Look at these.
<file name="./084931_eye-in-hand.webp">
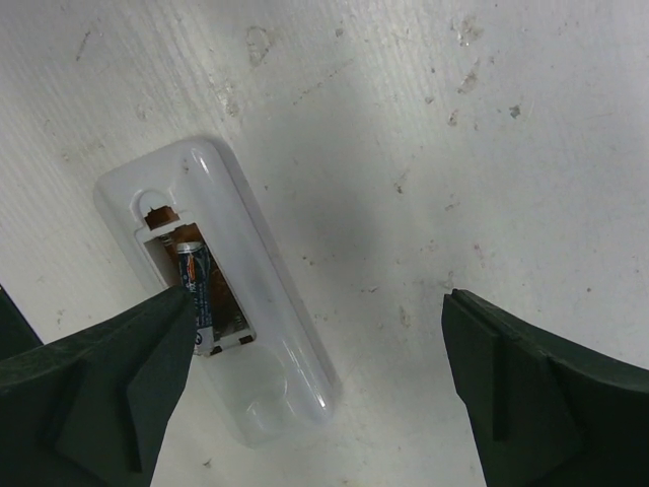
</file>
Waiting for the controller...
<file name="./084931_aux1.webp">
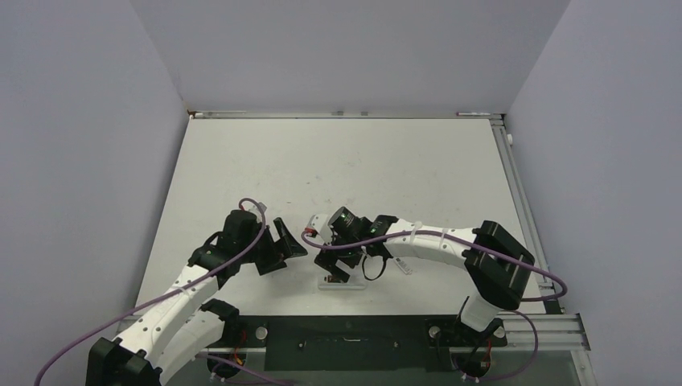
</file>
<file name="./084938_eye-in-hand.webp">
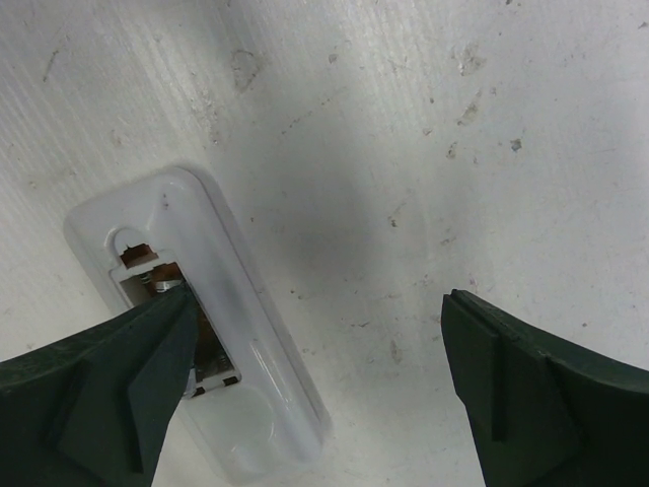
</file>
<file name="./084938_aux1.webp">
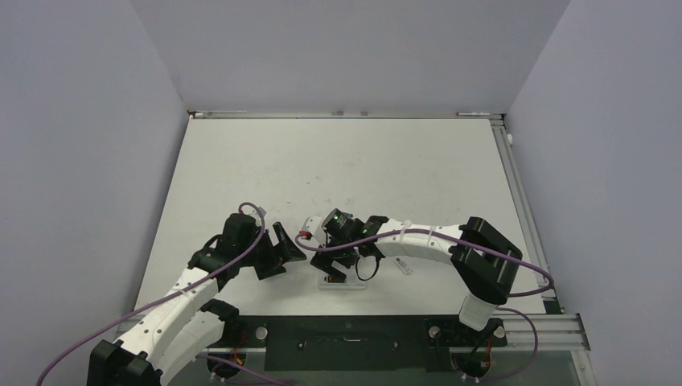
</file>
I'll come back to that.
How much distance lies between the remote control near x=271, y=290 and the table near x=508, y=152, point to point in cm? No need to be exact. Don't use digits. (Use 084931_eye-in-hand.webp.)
Ten centimetres
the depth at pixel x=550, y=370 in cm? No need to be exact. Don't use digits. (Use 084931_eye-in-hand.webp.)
Eight centimetres
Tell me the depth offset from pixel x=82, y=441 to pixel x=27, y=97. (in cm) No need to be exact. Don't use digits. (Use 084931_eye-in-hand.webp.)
Eight centimetres
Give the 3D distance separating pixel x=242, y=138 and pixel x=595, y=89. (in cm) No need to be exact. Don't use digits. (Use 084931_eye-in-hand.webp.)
Thirteen centimetres
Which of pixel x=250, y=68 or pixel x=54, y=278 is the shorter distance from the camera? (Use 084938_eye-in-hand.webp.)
Pixel x=250, y=68
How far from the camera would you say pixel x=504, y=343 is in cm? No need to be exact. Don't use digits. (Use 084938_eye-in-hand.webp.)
Ten centimetres
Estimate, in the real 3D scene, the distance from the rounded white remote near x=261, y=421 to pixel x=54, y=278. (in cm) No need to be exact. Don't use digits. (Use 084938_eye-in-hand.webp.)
Ten centimetres
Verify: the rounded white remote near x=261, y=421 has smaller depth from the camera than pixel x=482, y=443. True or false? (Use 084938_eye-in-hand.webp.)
False
